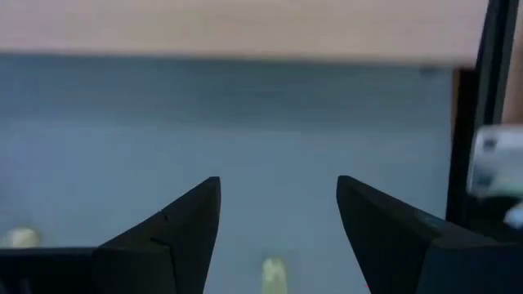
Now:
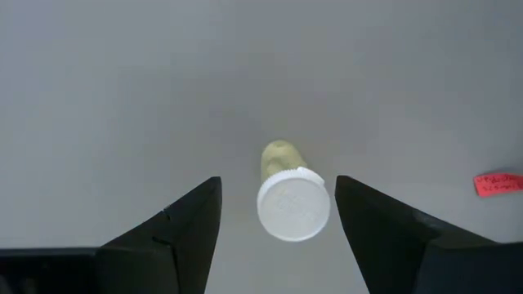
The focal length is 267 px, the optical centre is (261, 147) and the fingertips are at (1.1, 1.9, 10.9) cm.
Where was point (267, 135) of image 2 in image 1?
[264, 250]
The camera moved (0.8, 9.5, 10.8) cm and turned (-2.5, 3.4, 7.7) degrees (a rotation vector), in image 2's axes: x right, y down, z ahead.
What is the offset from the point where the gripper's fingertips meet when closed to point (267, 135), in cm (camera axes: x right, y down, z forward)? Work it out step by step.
In image 1: (264, 250)
Lens distortion: small
With the camera's turn undone = (264, 250) rotated by (2.5, -3.4, -7.7) degrees = (261, 237)
Shift in y = 237 − 135 = 102 px
Pixels from centre = 237 − 147 = 90 px
Depth = (focal length × move down − pixels from centre × move ahead) ÷ shift = (267 × 9.5 − 90 × 10.8) ÷ 102 = (2536.5 − 972) ÷ 102 = 1564.5 ÷ 102 = 15.3 cm
Right of the camera = (x − centre x) × depth ÷ focal length = (267 − 261) × 15.3 ÷ 267 = 0.3 cm
Down from the camera = (y − centre y) × depth ÷ focal length = (135 − 147) × 15.3 ÷ 267 = -0.7 cm
Offset = (right, down, depth) − fingertips = (0.3, -0.7, 15.3) − (1.1, 1.9, 10.9) = (-0.8, -2.6, 4.4) cm
Between the fingers? no
